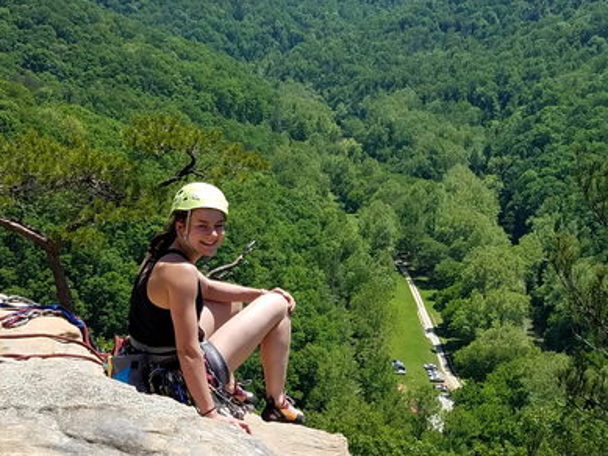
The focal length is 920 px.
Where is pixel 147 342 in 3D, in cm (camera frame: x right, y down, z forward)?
(-98, 74, 614)

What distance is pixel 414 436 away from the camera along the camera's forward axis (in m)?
33.0

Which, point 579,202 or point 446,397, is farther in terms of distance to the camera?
point 446,397

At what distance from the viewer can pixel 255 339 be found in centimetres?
655

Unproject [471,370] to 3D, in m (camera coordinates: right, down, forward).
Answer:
(10.58, 9.07, 57.31)

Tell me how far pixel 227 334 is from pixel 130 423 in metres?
2.06

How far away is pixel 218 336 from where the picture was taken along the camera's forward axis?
20.9 ft

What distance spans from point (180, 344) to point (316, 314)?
44.8m

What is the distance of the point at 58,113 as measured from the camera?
7118cm

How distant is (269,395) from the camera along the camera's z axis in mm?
7167

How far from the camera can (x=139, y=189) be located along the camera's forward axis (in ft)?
44.9

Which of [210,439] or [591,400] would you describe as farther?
[591,400]

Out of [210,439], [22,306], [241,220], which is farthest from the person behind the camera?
[241,220]

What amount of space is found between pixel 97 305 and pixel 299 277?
15464 mm

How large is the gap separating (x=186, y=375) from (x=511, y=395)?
40.5 metres

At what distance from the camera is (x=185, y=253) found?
5836mm

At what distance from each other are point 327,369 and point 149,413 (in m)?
38.6

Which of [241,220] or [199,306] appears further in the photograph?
[241,220]

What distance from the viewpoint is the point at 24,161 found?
12896 millimetres

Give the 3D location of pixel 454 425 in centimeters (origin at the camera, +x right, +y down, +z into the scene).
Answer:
(642, 847, 3875)

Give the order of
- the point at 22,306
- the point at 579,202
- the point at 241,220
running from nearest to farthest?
the point at 22,306
the point at 579,202
the point at 241,220

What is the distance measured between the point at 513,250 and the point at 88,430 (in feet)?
243

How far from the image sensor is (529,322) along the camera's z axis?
67763mm
